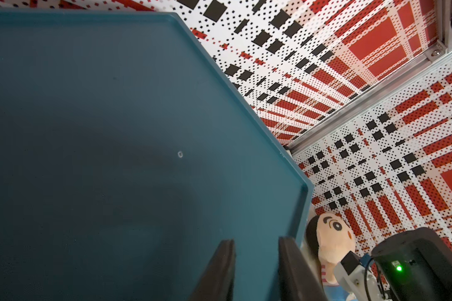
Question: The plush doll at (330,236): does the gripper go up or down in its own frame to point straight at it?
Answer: down

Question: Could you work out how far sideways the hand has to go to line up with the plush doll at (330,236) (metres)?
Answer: right 0.166 metres

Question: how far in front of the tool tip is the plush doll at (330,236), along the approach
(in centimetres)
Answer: 24.4 centimetres

